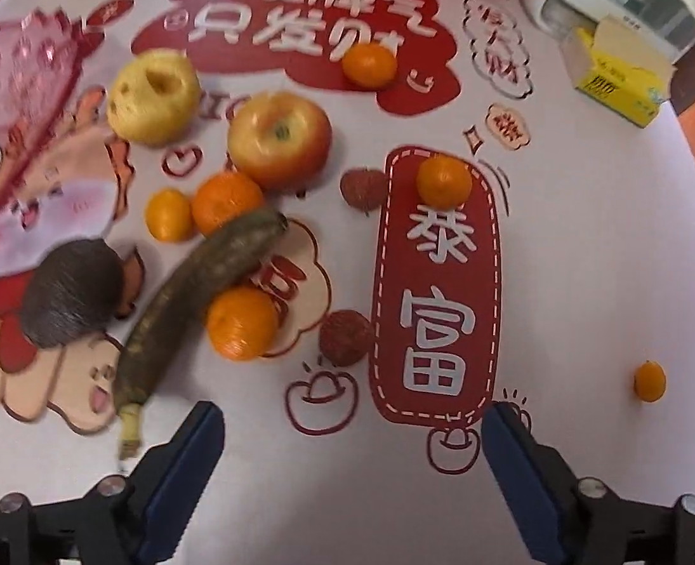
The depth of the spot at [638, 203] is 0.35 metres.
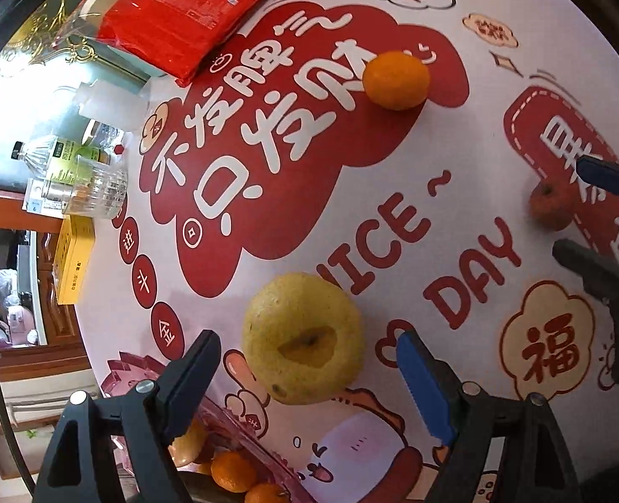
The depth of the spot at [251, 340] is 0.12 metres.
